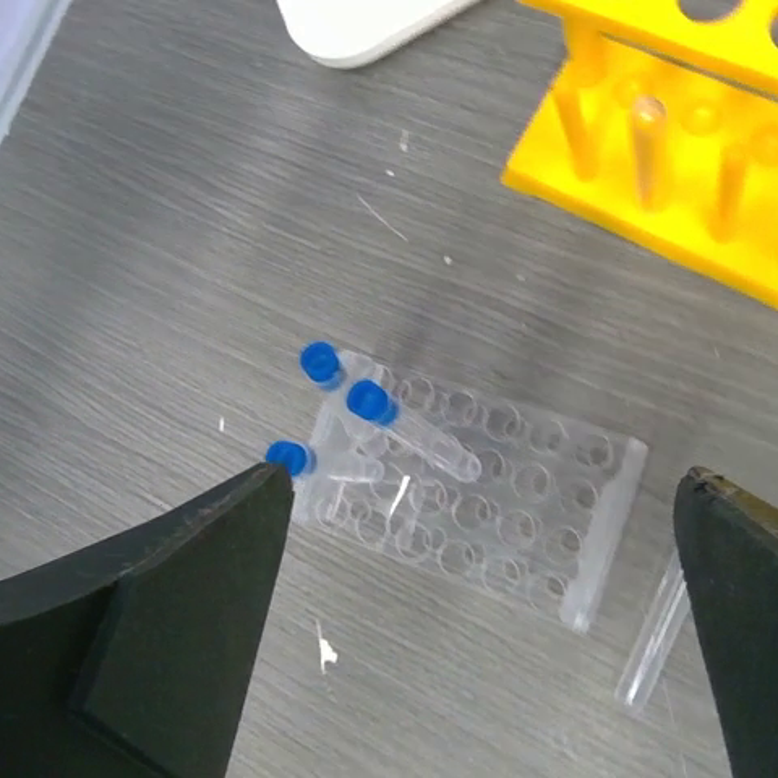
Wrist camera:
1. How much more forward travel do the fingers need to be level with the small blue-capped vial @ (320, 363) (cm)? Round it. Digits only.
9
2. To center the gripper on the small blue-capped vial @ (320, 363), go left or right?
left
